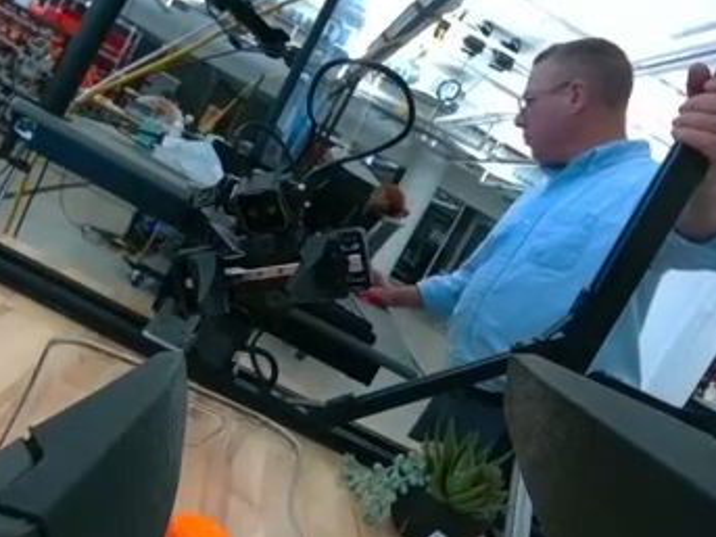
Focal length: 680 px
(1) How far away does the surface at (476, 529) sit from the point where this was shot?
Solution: approx. 55.7 cm
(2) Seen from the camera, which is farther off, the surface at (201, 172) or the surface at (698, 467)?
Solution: the surface at (201, 172)
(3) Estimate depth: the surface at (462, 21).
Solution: approx. 380.9 cm
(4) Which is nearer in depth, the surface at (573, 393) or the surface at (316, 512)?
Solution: the surface at (573, 393)
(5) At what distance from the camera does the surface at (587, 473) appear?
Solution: approx. 8.6 cm
